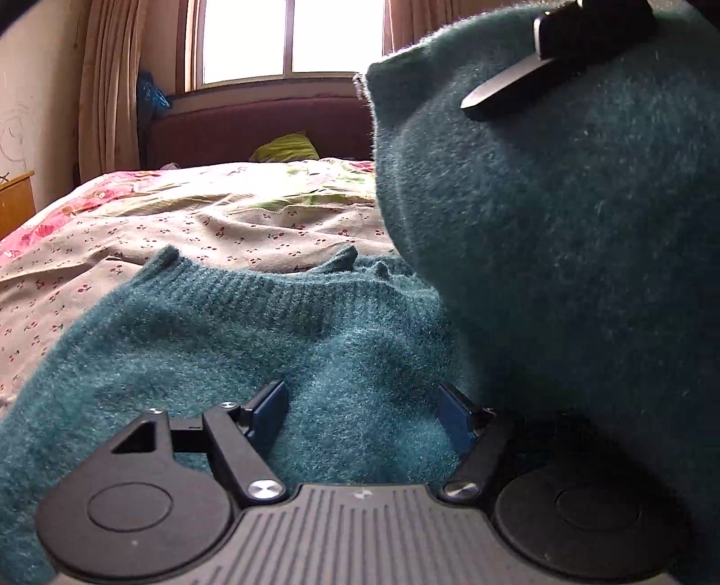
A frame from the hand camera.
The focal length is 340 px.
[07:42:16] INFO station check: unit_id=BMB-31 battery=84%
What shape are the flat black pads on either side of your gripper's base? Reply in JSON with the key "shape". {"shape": "round"}
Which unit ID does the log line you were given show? BMB-31
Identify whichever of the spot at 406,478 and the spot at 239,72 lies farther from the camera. the spot at 239,72
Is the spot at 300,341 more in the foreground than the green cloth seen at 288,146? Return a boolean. true
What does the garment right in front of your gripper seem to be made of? It seems to be made of a soft, fuzzy knitted yarn.
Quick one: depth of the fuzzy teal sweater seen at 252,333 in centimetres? approx. 18 centimetres
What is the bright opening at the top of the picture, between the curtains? It is a window with daylight coming through it.
